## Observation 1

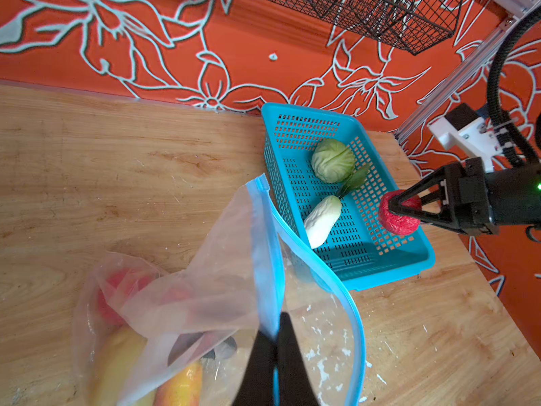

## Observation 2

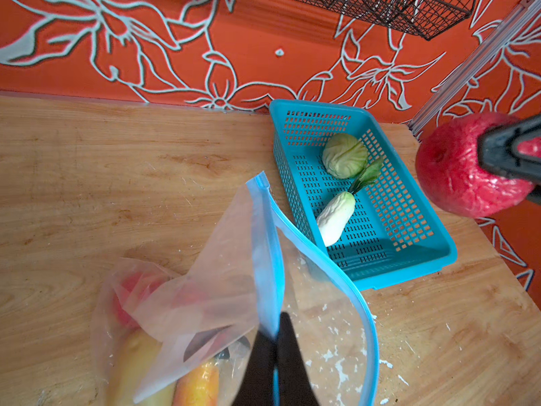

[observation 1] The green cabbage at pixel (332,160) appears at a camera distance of 49.0 centimetres.
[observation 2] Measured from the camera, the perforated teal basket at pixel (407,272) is 32.8 centimetres away.
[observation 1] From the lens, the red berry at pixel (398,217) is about 30.6 centimetres away.
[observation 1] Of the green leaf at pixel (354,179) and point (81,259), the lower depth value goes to point (81,259).
